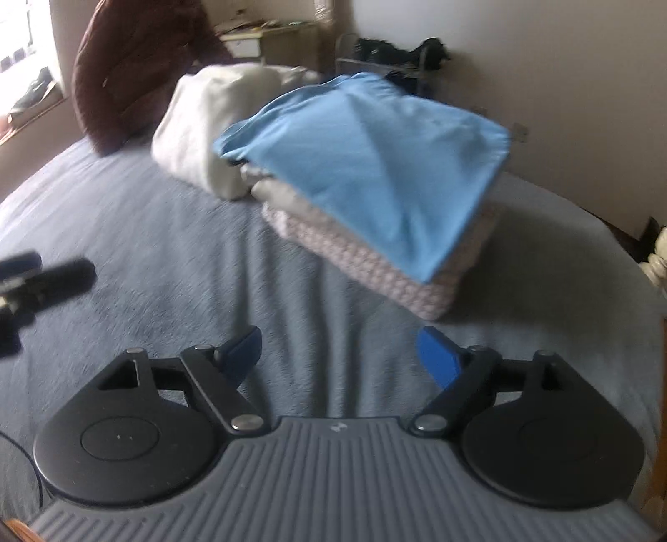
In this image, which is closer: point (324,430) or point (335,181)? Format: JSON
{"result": "point (324,430)"}
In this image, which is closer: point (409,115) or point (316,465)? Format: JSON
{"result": "point (316,465)"}
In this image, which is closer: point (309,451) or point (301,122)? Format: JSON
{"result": "point (309,451)"}
